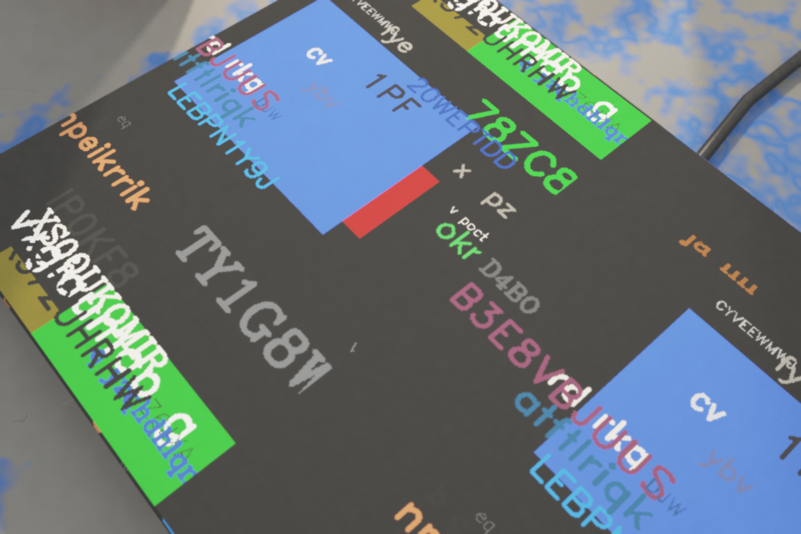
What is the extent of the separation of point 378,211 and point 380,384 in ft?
0.157

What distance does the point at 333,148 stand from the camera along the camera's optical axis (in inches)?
8.58

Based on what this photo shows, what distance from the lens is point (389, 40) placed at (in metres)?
0.239

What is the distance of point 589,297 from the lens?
0.197m

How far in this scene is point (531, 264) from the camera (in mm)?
201

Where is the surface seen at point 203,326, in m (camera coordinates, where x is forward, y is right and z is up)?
(0.190, -0.047, -0.014)

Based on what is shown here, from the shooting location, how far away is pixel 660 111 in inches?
10.38

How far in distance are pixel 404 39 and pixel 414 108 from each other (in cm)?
2.7

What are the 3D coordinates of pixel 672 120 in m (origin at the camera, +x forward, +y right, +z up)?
(0.262, 0.090, 0.048)

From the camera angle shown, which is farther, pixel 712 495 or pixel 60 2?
pixel 60 2

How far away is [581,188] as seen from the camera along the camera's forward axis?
0.213 metres

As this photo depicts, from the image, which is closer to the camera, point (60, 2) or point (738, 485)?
point (738, 485)

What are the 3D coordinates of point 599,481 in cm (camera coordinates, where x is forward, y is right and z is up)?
(17.4, 4.3, -4.7)

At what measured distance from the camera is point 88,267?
19.7 cm

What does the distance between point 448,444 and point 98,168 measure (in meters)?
0.118

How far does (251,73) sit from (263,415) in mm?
104

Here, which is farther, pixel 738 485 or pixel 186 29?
pixel 186 29

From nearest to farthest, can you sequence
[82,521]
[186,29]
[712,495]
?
[712,495] → [82,521] → [186,29]

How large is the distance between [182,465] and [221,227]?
0.202 feet

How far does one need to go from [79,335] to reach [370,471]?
76 mm

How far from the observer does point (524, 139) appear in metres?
0.221

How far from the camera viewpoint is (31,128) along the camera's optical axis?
0.253 meters

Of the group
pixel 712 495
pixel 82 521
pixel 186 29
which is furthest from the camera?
pixel 186 29
